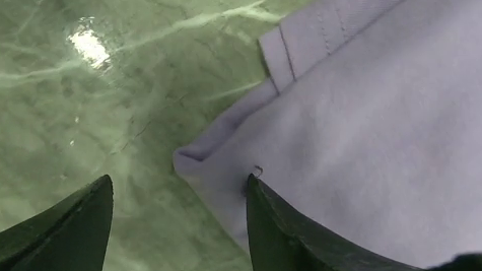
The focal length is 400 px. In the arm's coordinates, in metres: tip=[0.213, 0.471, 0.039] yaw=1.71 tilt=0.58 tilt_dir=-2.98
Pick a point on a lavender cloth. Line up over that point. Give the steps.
Lavender cloth: pixel (376, 125)
Where the gripper would land: (179, 171)
Error right in the image ≈ 0.079 m
Error up in the image ≈ 0.020 m
Image right, in the arm's axes = (cos(yaw), sin(yaw)) = (cos(1.71), sin(1.71)) = (-0.139, 0.990)
Image up, in the arm's axes = (-sin(yaw), cos(yaw)) = (-0.990, -0.139)
Move = error right · image right + error up · image up = 0.079 · (-0.139, 0.990) + 0.020 · (-0.990, -0.139) = (-0.031, 0.075) m
New position = tip + move = (0.213, 0.471) + (-0.031, 0.075) = (0.182, 0.546) m
Distance to move = √((-0.031)² + 0.075²) = 0.081 m
Lined up to begin with (within 0.02 m)? 0.081 ≥ 0.02, so no
